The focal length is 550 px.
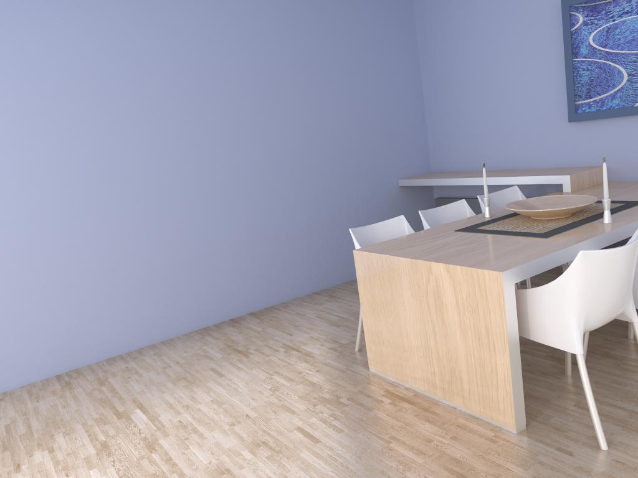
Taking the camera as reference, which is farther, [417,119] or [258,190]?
[417,119]

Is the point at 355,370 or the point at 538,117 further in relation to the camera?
the point at 538,117

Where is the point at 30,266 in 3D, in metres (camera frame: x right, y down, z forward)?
(-1.94, 0.18, 3.71)

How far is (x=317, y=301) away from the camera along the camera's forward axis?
4.70 metres

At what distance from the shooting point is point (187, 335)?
14.1 ft

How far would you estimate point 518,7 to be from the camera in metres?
4.48

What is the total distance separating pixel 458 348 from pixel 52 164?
291cm

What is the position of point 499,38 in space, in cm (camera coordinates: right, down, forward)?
(153, -170, 468)

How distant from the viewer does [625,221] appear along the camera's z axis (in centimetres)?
281

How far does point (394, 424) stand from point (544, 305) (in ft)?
2.88

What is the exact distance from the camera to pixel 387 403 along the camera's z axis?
2781 millimetres

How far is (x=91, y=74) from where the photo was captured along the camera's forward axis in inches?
151

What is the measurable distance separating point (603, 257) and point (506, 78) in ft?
9.87

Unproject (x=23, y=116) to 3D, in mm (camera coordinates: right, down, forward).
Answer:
(-1942, -808, 3629)

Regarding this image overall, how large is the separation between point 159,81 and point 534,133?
303cm

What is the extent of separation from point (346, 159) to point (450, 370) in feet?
9.33

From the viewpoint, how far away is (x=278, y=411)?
286 cm

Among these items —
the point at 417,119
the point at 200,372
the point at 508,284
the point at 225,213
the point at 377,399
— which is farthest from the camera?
the point at 417,119

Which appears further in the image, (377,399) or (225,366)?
(225,366)

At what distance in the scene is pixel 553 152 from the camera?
4.50m

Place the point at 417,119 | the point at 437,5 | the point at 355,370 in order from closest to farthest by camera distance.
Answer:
the point at 355,370 → the point at 437,5 → the point at 417,119

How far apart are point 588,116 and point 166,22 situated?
3219 millimetres

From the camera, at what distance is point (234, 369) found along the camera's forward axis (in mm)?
3499
